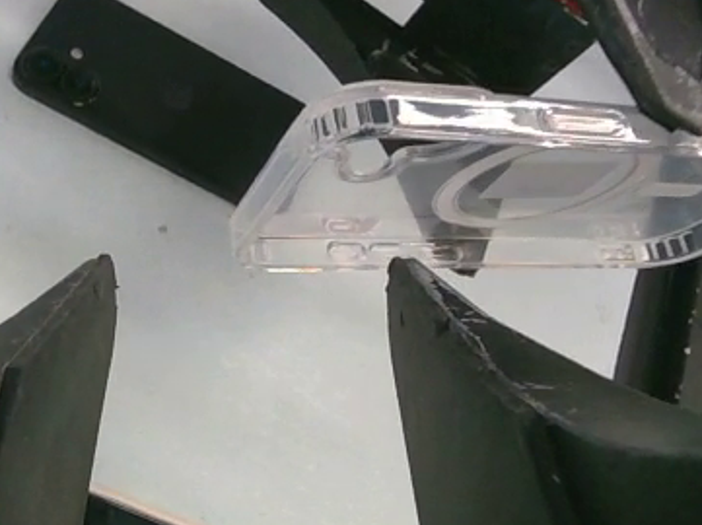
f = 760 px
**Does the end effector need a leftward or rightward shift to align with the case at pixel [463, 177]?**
right

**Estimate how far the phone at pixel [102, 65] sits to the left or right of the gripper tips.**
left 75mm

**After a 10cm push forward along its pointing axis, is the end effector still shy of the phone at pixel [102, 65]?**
yes

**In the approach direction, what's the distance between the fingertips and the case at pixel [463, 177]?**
29mm

